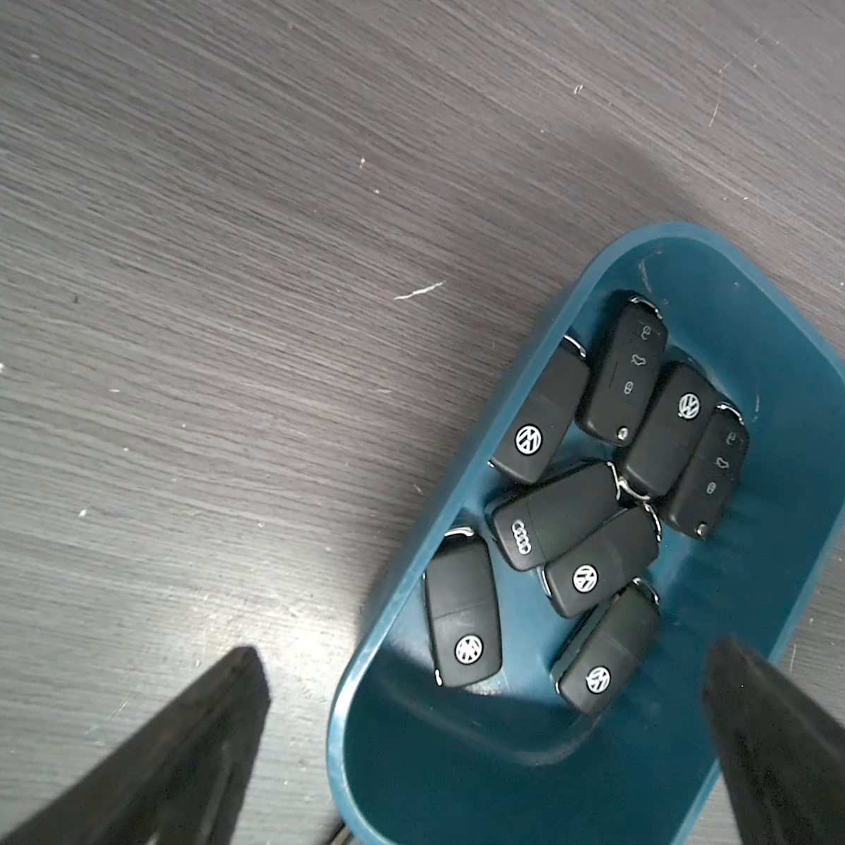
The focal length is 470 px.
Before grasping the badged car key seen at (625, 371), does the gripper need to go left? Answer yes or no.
no
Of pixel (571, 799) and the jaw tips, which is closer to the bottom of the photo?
pixel (571, 799)
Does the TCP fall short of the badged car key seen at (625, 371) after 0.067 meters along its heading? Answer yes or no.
yes
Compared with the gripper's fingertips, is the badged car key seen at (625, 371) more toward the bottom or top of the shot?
top
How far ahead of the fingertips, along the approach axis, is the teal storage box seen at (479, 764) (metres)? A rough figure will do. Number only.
0.07
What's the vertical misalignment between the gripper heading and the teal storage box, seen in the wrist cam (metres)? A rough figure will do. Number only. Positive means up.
-0.16
